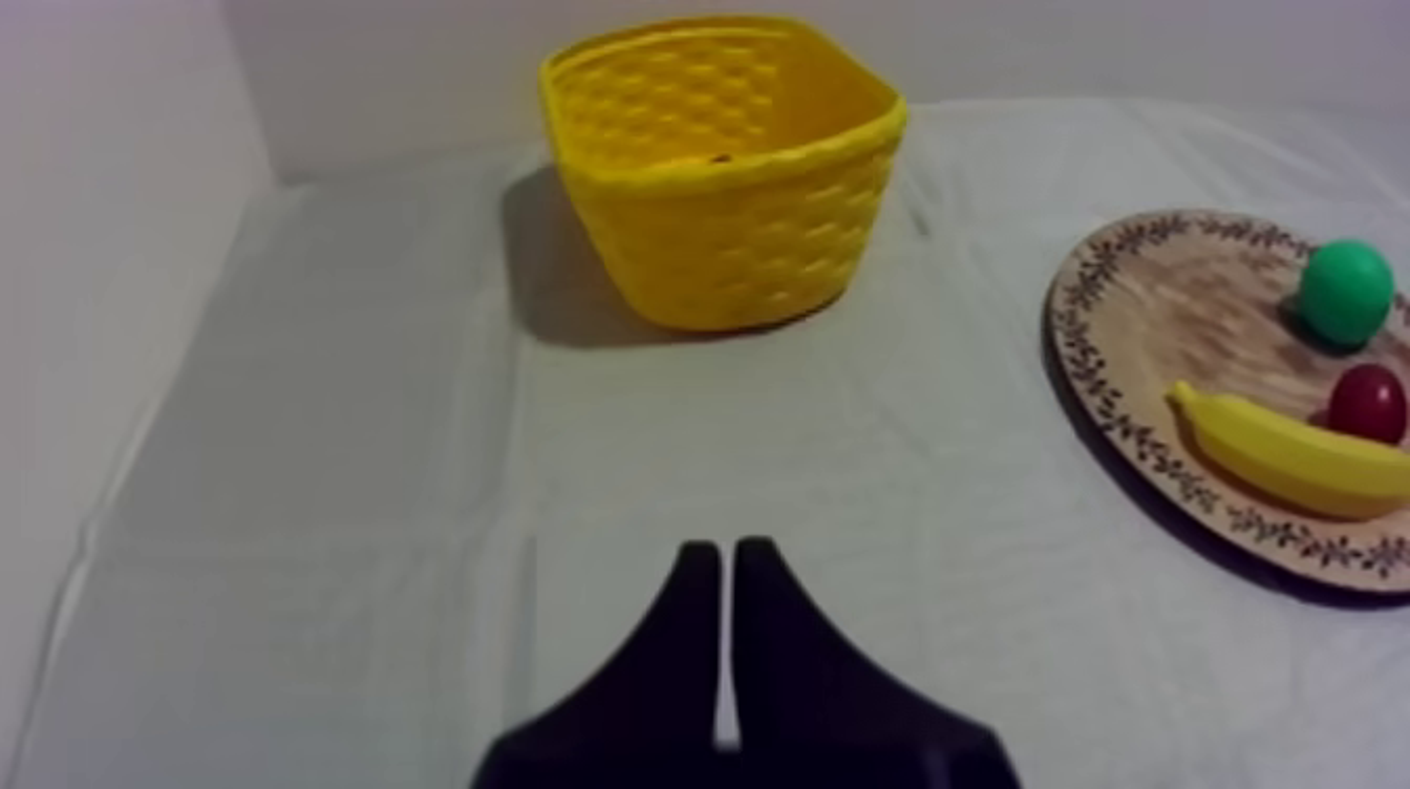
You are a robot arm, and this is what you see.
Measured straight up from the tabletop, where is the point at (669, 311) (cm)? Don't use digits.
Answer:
Two centimetres.
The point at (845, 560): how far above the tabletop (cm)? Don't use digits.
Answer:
Zero centimetres.
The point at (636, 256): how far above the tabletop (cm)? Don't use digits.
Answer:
Six centimetres.
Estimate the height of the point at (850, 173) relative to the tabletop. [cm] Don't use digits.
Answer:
Nine centimetres.
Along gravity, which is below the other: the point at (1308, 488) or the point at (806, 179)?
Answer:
The point at (1308, 488).
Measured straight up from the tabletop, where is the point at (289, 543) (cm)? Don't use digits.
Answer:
Zero centimetres.
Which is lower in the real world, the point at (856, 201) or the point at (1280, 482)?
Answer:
The point at (1280, 482).
